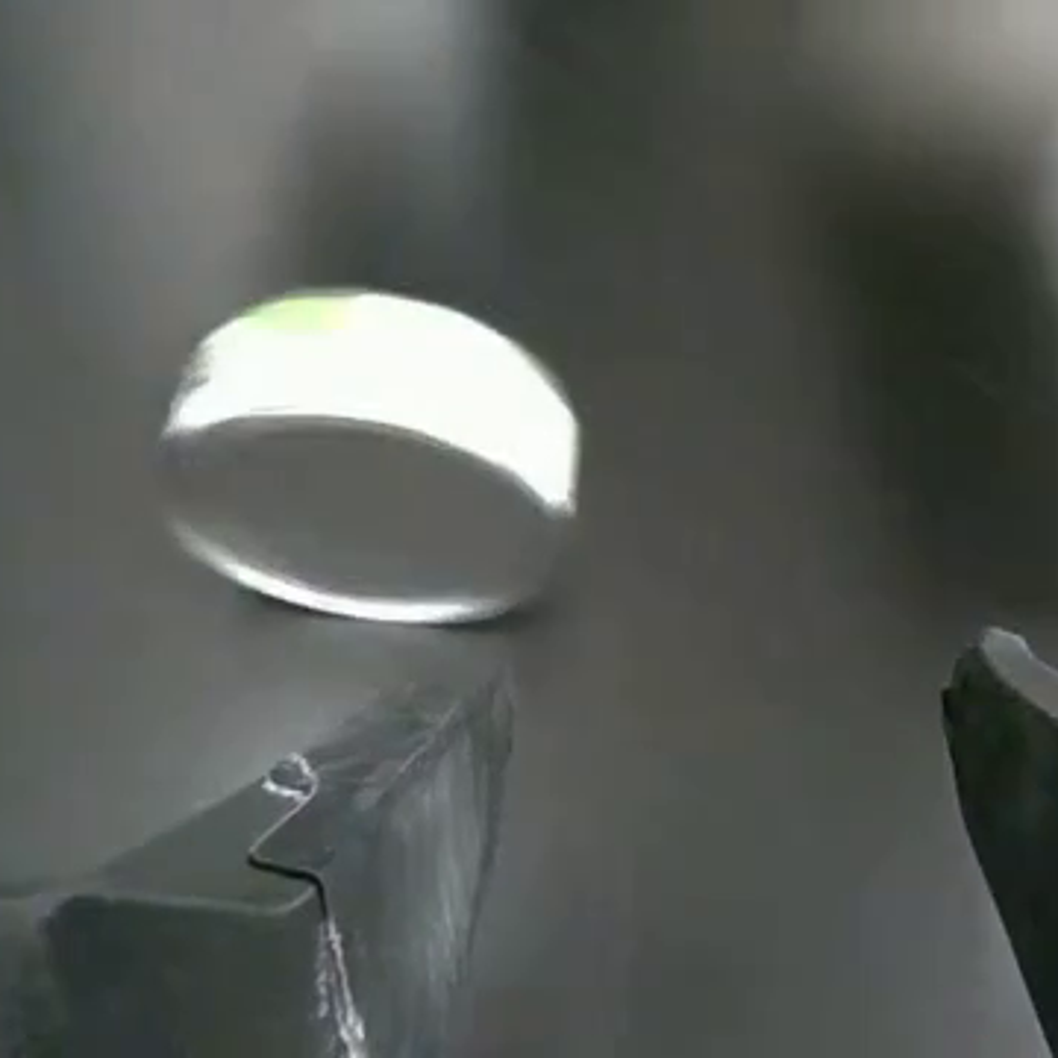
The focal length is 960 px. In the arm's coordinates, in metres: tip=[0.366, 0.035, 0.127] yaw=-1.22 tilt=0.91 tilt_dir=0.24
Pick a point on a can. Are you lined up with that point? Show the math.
Can: at (371, 456)
Spot straight below the gripper: (622, 892)
Gap right in the image ~ -0.058 m
Gap up in the image ~ 0.065 m
Image right, in the arm's axes = (cos(yaw), sin(yaw)) = (cos(-1.22), sin(-1.22)) = (0.344, -0.939)
Image up, in the arm's axes = (-sin(yaw), cos(yaw)) = (0.939, 0.344)
Move = gap right * image right + gap up * image up = -0.058 * (0.344, -0.939) + 0.065 * (0.939, 0.344) = (0.041, 0.077) m
New position = tip + move = (0.366, 0.035) + (0.041, 0.077) = (0.407, 0.112) m
Length of the move = sqrt(0.041**2 + 0.077**2) = 0.087 m
Lined up (within 0.02 m)? 0.087 >= 0.02, so no
